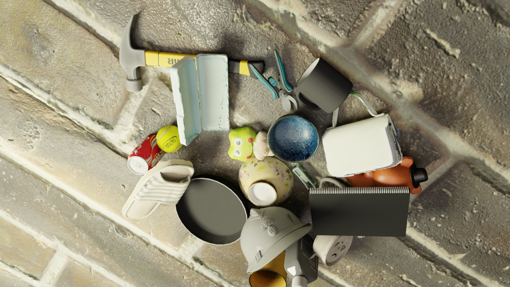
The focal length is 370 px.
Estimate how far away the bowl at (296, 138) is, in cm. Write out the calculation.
Endpoints: (267, 138), (319, 138)
Real size: about 11.6 cm
Size in pixels = 319 - 267 = 52 px
Distance from the camera = focal length * real size / size in pixels = 370 * 11.6 / 52 = 82.5 cm
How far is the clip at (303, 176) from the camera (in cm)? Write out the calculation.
Endpoints: (295, 163), (315, 187)
Real size: about 7.7 cm
Size in pixels = sqrt((315 - 295)^2 + (187 - 163)^2) = 31 px
Distance from the camera = focal length * real size / size in pixels = 370 * 7.7 / 31 = 91.9 cm
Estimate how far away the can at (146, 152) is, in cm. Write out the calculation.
Endpoints: (128, 167), (156, 139)
Real size: about 9.6 cm
Size in pixels = sqrt((156 - 128)^2 + (167 - 139)^2) = 40 px
Distance from the camera = focal length * real size / size in pixels = 370 * 9.6 / 40 = 88.8 cm
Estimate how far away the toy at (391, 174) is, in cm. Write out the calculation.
Endpoints: (344, 177), (421, 187)
Real size: about 17.2 cm
Size in pixels = sqrt((421 - 344)^2 + (187 - 177)^2) = 78 px
Distance from the camera = focal length * real size / size in pixels = 370 * 17.2 / 78 = 81.6 cm
